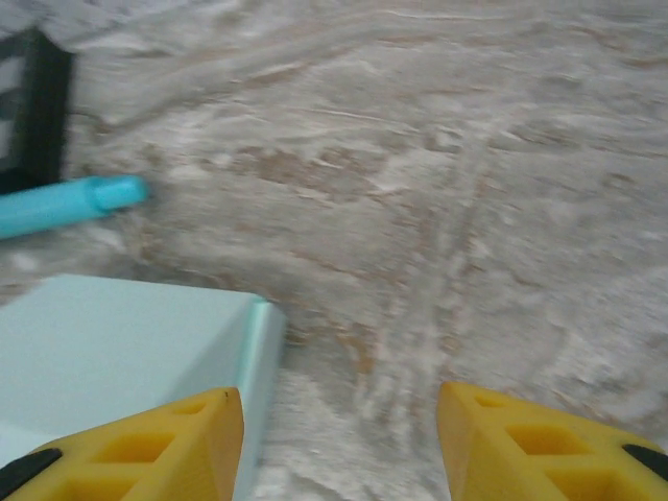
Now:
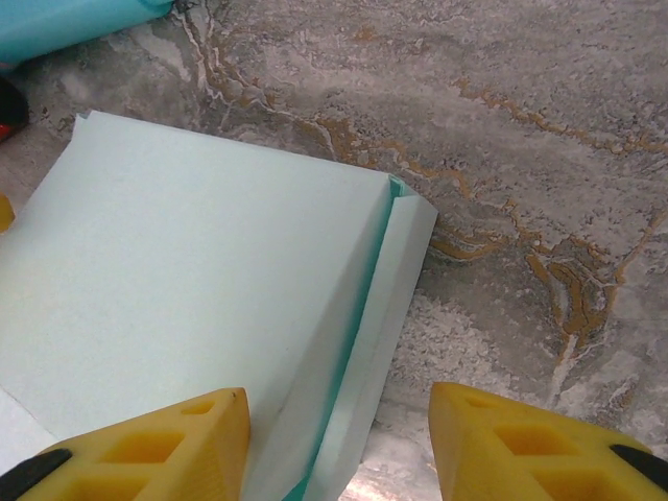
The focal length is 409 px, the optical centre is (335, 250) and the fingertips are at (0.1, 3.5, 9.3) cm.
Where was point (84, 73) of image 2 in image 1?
[31, 252]
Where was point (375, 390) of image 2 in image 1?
[255, 435]
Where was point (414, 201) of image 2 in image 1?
[266, 305]
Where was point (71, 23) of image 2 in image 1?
[35, 221]
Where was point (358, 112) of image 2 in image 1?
[239, 268]
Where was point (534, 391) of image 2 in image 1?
[347, 409]
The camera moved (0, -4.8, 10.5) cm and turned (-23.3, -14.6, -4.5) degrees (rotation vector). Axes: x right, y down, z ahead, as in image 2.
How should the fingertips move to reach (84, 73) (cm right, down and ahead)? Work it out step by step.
Same point in image 1: (31, 252)
Lens distortion: small
Corrected for the turn = (31, 252) rotated by (23.3, 14.6, 4.5) degrees = (159, 68)
Disparity in x = 159 − 84 = 75 px
Pixels from centre = 159 − 335 = -176 px
Depth = (focal length × move right − pixels from centre × move ahead) ÷ disparity = (409 × 0 − (-176) × 10.5) ÷ 75 = (0 − (-1848)) ÷ 75 = 1848 ÷ 75 = 24.6 cm
Right of the camera ≈ -15.3 cm
Down from the camera ≈ -10.9 cm
Offset = (right, down, depth) − fingertips = (-15.3, -10.9, 24.6) − (0.1, 3.5, 9.3) = (-15.4, -14.4, 15.3) cm
Between the fingers? no
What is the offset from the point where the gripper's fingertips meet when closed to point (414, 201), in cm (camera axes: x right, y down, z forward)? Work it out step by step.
Same point in image 1: (266, 305)
Lens distortion: small
Corrected for the turn = (266, 305) rotated by (23.3, 14.6, 4.5) degrees = (374, 133)
Disparity in y = 133 − 201 = -68 px
Pixels from centre = 133 − 250 = -117 px
Depth = (focal length × move down − pixels from centre × move ahead) ÷ disparity = (409 × (-4.8) − (-117) × 10.5) ÷ (-68) = (-1963.2 − (-1228.5)) ÷ (-68) = -734.7 ÷ (-68) = 10.8 cm
Right of the camera = (x − centre x) × depth ÷ focal length = (414 − 335) × 10.8 ÷ 409 = 2.1 cm
Down from the camera = (y − centre y) × depth ÷ focal length = (201 − 250) × 10.8 ÷ 409 = -1.3 cm
Offset = (right, down, depth) − fingertips = (2.1, -1.3, 10.8) − (0.1, 3.5, 9.3) = (2.0, -4.8, 1.5) cm
Between the fingers? no
